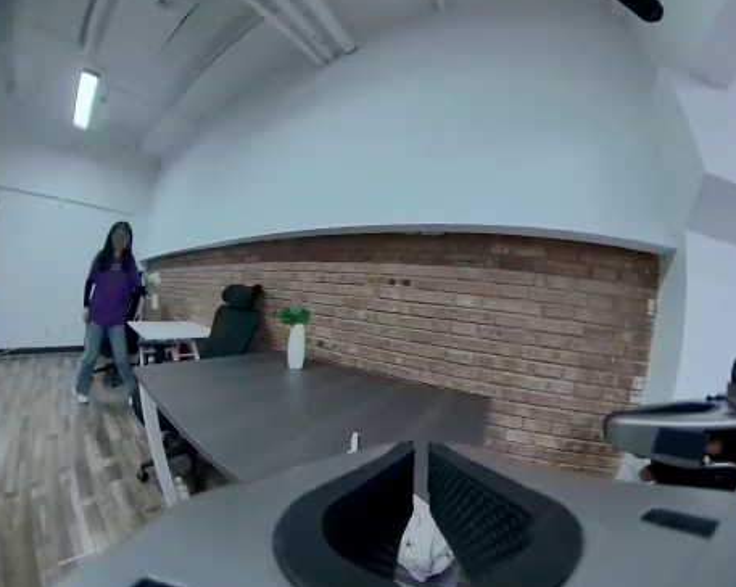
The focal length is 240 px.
more distant: the umbrella at (x=425, y=544) or the spot at pixel (x=475, y=229) - The spot at pixel (x=475, y=229)
the plant at (x=297, y=340) depth - 42.8 in
sensor-to-spot at pixel (x=253, y=203) distance - 61.9 in
farther of the spot at pixel (x=548, y=311) and the spot at pixel (x=232, y=306) - The spot at pixel (x=232, y=306)
range the umbrella at (x=425, y=544) to the plant at (x=297, y=340) - 38.4 in
which nearer the spot at pixel (x=524, y=324) vs the spot at pixel (x=343, y=145) - The spot at pixel (x=524, y=324)
